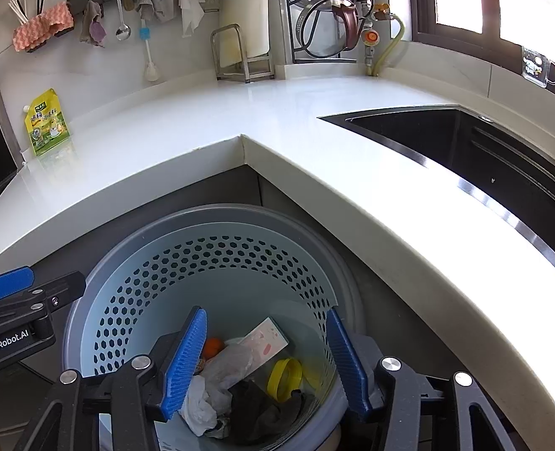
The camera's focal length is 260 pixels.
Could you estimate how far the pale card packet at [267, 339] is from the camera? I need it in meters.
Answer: 0.337
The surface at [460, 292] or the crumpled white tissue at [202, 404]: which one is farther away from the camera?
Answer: crumpled white tissue at [202, 404]
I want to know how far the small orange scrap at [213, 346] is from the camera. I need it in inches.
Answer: 14.2
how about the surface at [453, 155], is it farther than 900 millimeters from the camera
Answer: no
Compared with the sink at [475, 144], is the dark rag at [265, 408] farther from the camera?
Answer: no
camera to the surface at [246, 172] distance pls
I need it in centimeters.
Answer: 29.6
